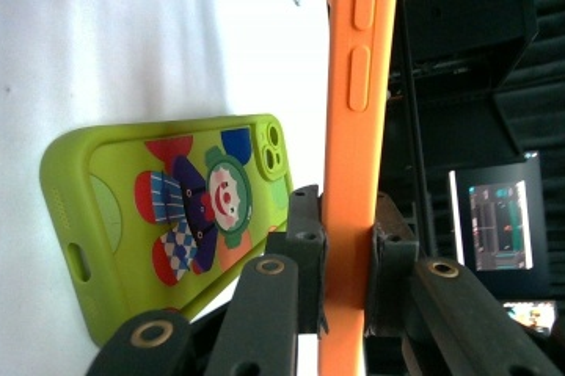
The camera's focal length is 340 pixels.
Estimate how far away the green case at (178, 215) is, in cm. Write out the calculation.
True span ≈ 7.4 cm
Edges: (150, 122), (205, 302)
Apparent span = √((205 - 150)² + (302 - 122)²) = 188 px
Depth = focal length × true span / apparent span = 340 × 7.4 / 188 = 13.4 cm
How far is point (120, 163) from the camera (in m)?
0.107
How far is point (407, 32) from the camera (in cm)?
106.4
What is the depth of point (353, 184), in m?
0.079
